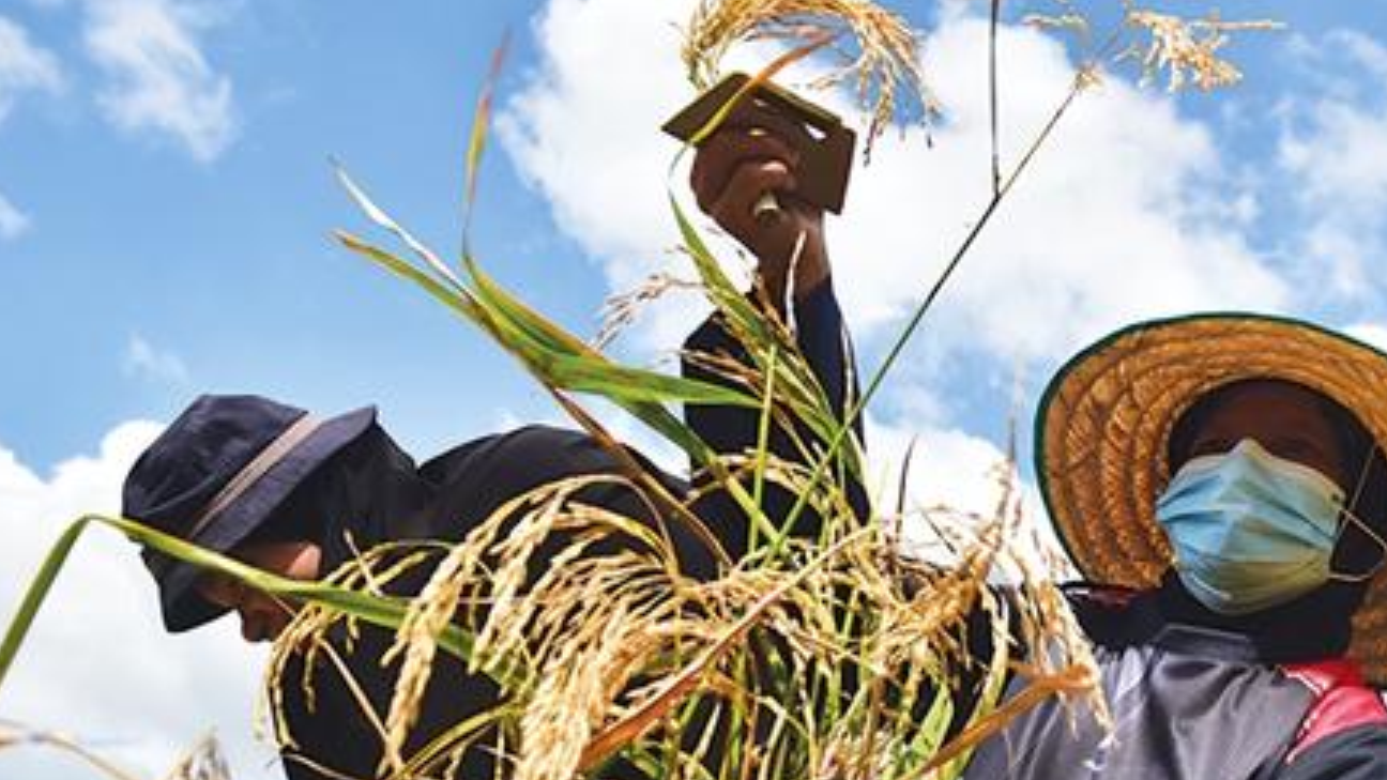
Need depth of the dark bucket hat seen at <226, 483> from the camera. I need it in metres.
Around 2.557 metres.
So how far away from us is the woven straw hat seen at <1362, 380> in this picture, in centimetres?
Around 235.5 centimetres.
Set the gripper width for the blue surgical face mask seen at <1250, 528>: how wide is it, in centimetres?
Around 14.4 centimetres.
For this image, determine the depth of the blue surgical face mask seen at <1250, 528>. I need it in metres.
Around 2.224 metres.
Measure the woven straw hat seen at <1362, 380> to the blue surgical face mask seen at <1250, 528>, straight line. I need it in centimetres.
Around 20.6 centimetres.
